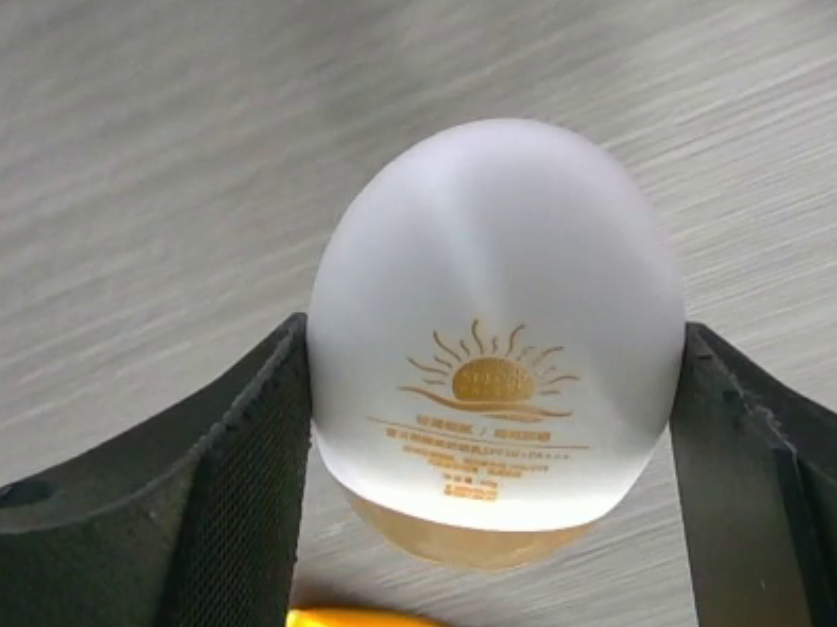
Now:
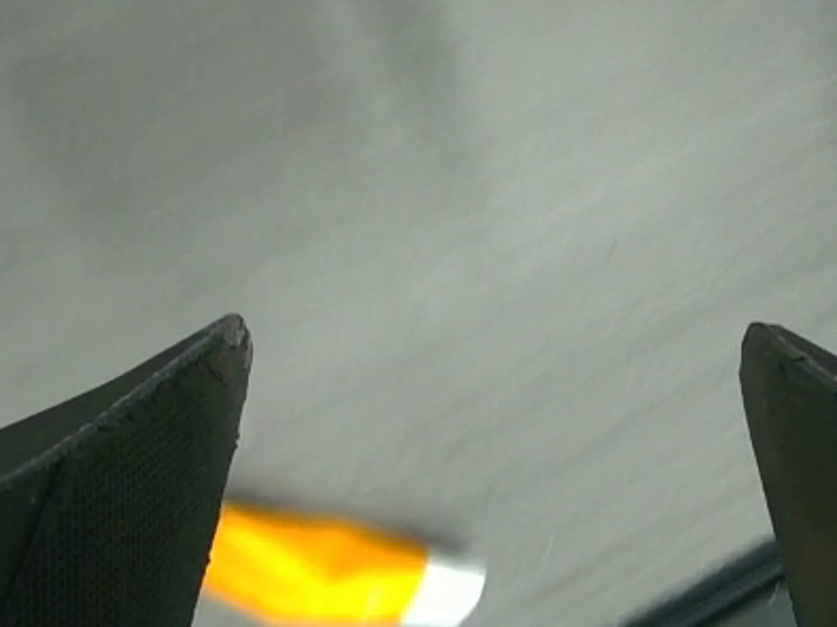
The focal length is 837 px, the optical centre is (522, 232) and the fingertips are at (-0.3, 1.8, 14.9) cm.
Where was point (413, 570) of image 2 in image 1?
out of view
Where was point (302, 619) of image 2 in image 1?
out of view
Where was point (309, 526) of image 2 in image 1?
out of view
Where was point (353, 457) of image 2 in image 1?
[439, 564]
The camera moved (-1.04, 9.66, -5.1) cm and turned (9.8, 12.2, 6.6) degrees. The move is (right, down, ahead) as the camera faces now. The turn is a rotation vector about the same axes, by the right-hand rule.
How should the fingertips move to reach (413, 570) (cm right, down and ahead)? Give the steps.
In image 1: out of view, so can't triangulate
Depth ~ 32.8 cm
Right of the camera = (x - centre x) * depth / focal length = (413 - 522) * 32.8 / 837 = -4.3 cm
Down from the camera = (y - centre y) * depth / focal length = (570 - 232) * 32.8 / 837 = 13.2 cm
Offset = (right, down, depth) - fingertips = (-4.3, 13.2, 32.8) - (-0.3, 1.8, 14.9) = (-4.0, 11.4, 17.9) cm
Between the fingers? no
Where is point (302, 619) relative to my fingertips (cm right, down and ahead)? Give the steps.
In image 1: out of view, so can't triangulate
Depth ~ 31.8 cm
Right of the camera ~ -8.4 cm
Down from the camera ~ 14.9 cm
Offset = (right, down, depth) - fingertips = (-8.4, 14.9, 31.8) - (-0.3, 1.8, 14.9) = (-8.1, 13.1, 16.9) cm
Between the fingers? no
